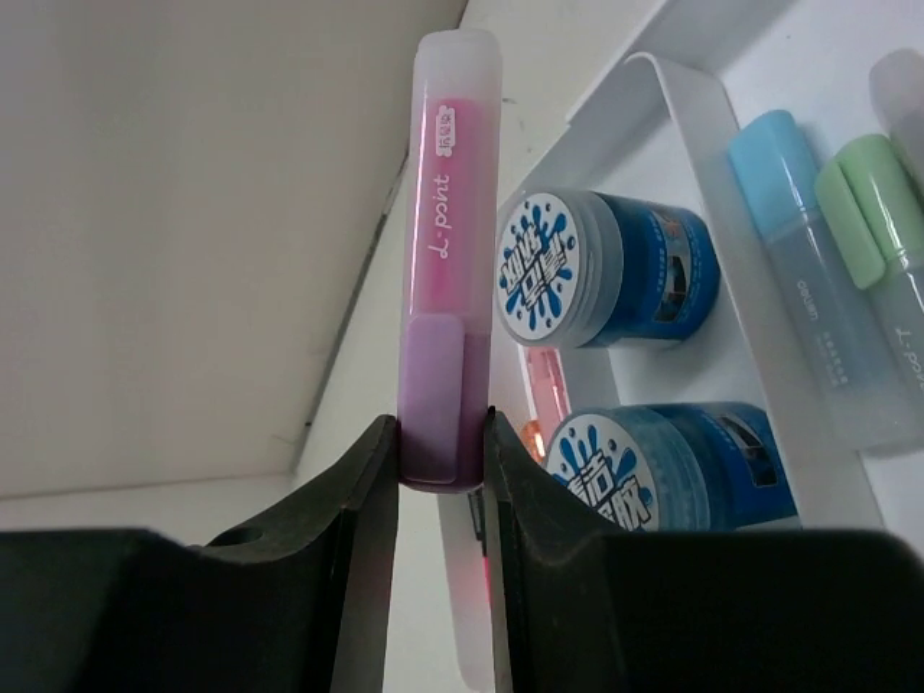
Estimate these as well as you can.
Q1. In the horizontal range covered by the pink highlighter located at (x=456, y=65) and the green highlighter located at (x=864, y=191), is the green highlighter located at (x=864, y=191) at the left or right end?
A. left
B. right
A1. B

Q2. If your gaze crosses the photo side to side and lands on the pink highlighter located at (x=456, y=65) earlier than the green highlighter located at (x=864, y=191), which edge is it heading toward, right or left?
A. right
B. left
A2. A

